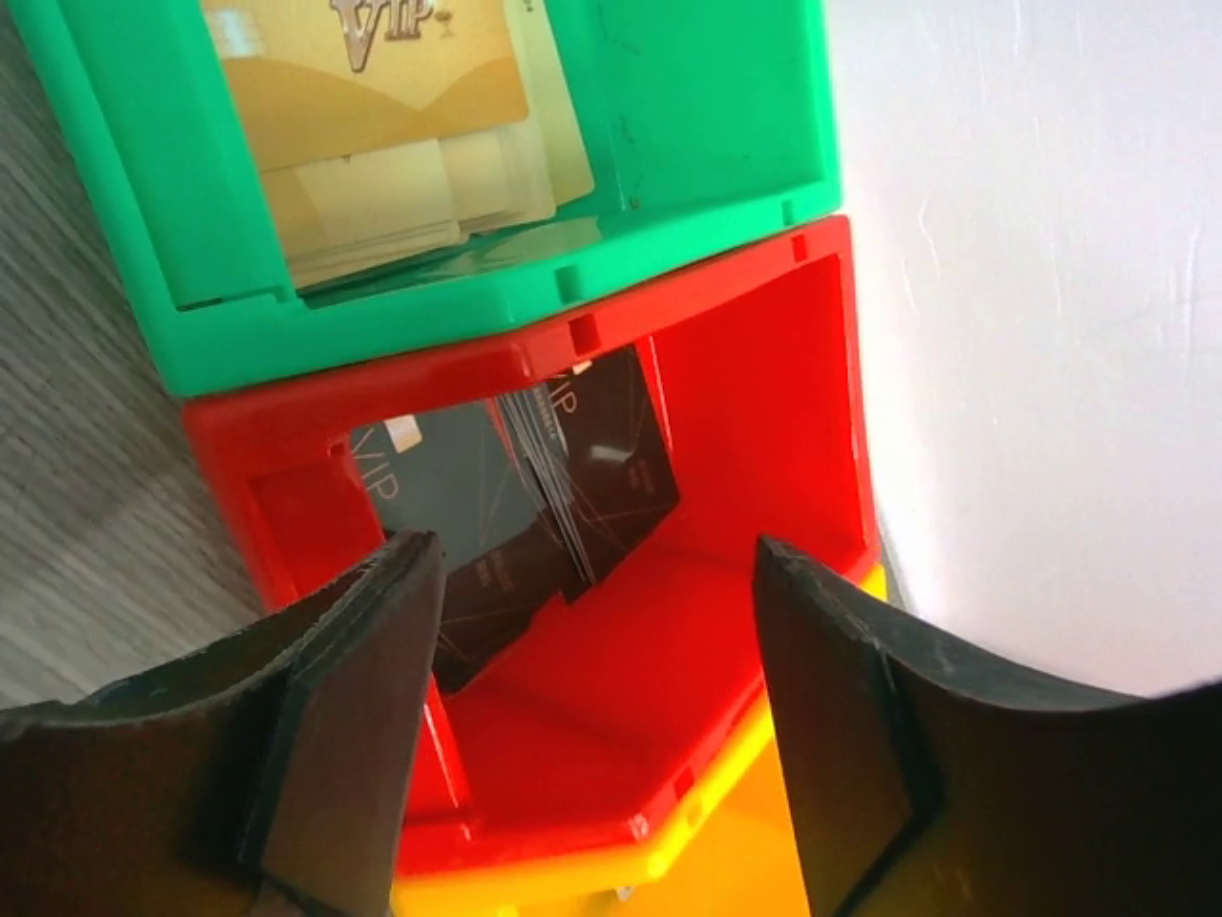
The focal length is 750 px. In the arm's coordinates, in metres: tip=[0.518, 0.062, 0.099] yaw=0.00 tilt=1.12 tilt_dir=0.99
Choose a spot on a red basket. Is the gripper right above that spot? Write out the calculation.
Red basket: pixel (566, 753)
Spot straight below the gripper: (388, 526)
Offset right in the picture ≈ 0.025 m
Offset up in the picture ≈ -0.058 m
Picture right, in the arm's axes = (cos(yaw), sin(yaw)) = (cos(0.00), sin(0.00)) = (1.000, 0.000)
Picture up, in the arm's axes = (-sin(yaw), cos(yaw)) = (0.000, 1.000)
Move = offset right · picture right + offset up · picture up = 0.025 · (1.000, 0.000) + (-0.058) · (0.000, 1.000) = (0.025, -0.058) m
Target = tip + move = (0.518, 0.062) + (0.025, -0.058) = (0.543, 0.004) m
Distance to move = √(0.025² + (-0.058)²) = 0.063 m
Lined up (within 0.02 m)? 0.063 ≥ 0.02, so no
